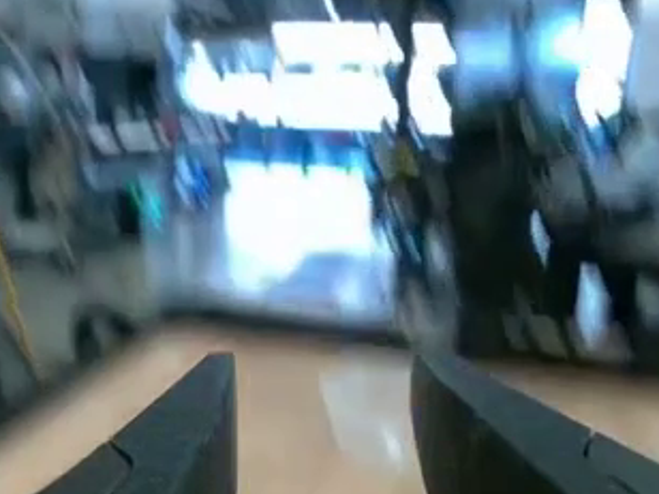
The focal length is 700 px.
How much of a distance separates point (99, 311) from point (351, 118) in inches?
144.80

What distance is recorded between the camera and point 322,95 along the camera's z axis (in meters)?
4.323

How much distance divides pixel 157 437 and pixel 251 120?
452.5cm

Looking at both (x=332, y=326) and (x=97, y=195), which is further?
(x=97, y=195)

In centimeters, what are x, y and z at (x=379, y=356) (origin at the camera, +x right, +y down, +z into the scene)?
(5.3, 11.9, 76.9)

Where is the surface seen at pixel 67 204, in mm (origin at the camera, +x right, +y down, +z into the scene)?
(-1818, -297, 4636)

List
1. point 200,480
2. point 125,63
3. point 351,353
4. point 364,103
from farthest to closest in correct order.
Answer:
point 125,63, point 364,103, point 351,353, point 200,480

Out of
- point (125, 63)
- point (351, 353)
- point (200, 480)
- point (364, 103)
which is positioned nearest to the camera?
point (200, 480)

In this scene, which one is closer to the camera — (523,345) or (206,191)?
(523,345)

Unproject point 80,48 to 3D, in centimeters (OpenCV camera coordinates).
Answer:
(-165.3, -131.8, 443.7)

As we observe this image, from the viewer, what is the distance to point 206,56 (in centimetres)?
450.4

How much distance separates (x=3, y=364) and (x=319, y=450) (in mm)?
1425

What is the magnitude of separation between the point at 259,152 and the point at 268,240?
577 mm

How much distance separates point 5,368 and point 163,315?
111.1cm

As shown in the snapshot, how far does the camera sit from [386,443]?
21.41 inches

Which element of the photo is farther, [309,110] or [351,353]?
[309,110]

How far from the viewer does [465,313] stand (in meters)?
0.795

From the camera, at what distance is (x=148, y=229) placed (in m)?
4.841

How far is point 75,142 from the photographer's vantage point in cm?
458.4

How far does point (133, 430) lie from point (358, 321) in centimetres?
76.2

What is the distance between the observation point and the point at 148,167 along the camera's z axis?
4737 mm

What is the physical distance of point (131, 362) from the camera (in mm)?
697

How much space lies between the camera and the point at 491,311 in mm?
790
